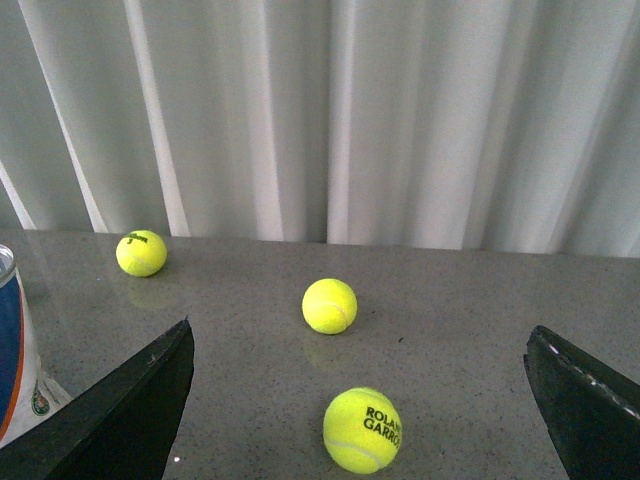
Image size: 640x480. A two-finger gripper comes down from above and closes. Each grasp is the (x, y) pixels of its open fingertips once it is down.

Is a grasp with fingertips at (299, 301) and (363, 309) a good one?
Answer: Yes

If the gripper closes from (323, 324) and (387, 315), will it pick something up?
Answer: No

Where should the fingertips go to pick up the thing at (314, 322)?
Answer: [[297, 311], [361, 306]]

